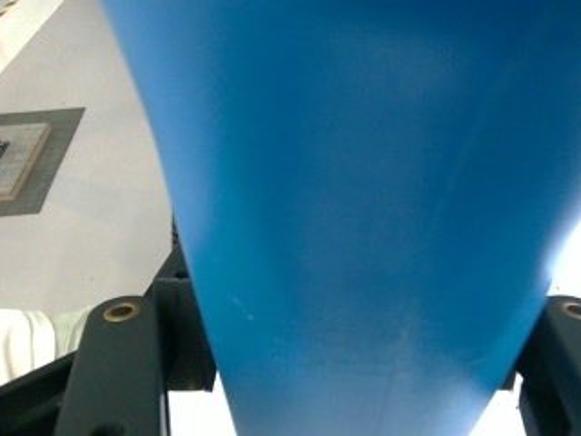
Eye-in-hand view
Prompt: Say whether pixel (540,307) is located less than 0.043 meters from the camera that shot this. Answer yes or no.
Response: no

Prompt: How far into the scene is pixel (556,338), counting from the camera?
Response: Close to 0.066 meters.

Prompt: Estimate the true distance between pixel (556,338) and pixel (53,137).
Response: Best guess: 1.611 meters.

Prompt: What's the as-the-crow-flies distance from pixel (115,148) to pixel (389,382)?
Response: I'd say 1.436 meters.

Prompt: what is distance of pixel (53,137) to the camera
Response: The camera is 1.381 meters from pixel (53,137).

